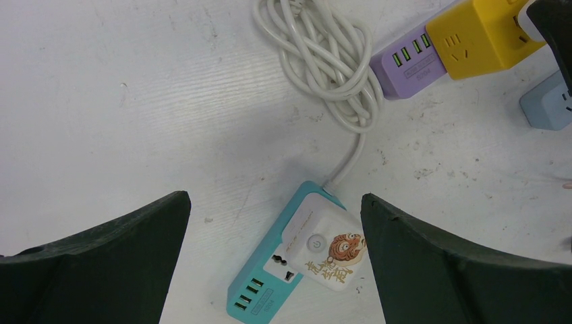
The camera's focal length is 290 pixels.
Suppose something hits the light blue power strip at 547,102 on the side opposite the white adapter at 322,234. Does the light blue power strip at 547,102 move right or left in the image?
A) left
B) right
A)
If the light blue power strip at 547,102 stays put and the white adapter is nudged so they separate, which way is the white adapter nudged, left or right, as the camera sees it?
A) left
B) right
A)
